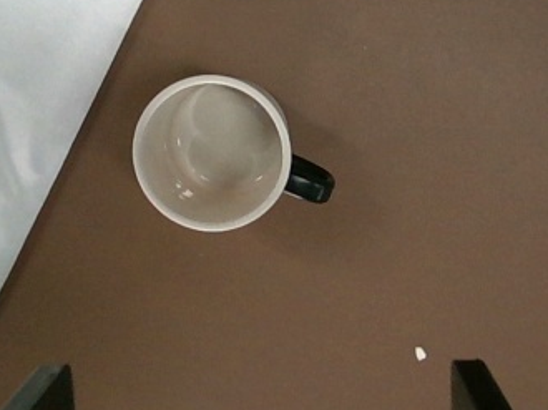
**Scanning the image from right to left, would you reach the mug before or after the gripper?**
after

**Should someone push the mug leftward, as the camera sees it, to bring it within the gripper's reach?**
no

